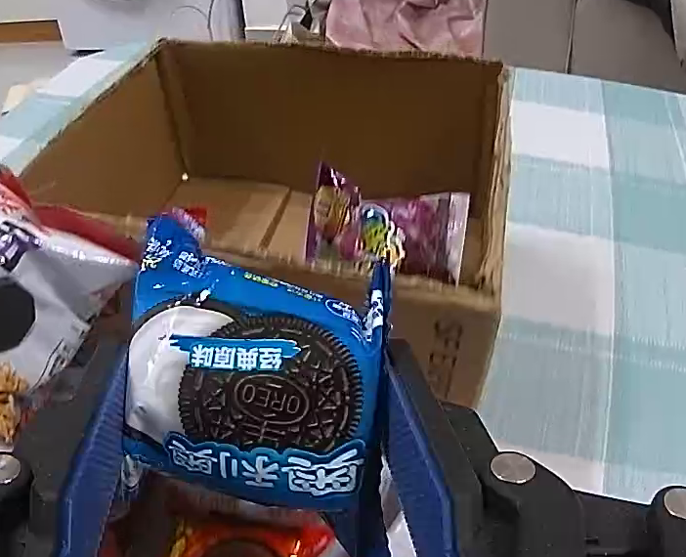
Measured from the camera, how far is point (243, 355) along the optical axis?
0.382ft

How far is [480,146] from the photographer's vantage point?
323 millimetres

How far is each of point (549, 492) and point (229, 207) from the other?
31.7 centimetres

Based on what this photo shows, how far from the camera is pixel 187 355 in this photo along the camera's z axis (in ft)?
0.379

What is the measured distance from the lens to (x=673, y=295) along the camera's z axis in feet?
1.053

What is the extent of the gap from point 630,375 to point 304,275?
0.195m

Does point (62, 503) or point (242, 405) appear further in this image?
point (242, 405)

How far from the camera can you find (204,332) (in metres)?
0.119

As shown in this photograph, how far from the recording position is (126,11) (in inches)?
66.72

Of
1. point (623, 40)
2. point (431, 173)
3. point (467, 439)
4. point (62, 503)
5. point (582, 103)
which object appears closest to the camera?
point (62, 503)

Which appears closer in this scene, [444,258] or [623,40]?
[444,258]

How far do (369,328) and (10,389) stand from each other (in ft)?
0.314

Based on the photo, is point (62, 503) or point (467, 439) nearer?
point (62, 503)

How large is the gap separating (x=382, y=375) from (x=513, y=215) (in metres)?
0.280

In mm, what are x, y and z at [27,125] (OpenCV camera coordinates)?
(-316, -151, 531)

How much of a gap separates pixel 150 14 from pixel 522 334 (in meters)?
1.769

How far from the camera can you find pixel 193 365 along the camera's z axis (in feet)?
0.376

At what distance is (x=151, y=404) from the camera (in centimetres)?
11.3

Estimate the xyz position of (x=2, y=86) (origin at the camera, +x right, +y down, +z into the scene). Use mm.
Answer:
(-1127, -627, 1691)

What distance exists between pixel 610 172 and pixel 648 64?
37.87 inches

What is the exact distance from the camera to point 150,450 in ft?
0.380

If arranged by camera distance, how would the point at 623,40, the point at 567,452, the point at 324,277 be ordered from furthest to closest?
the point at 623,40 → the point at 567,452 → the point at 324,277

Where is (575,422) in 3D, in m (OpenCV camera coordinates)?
(0.113, 0.071, 0.270)
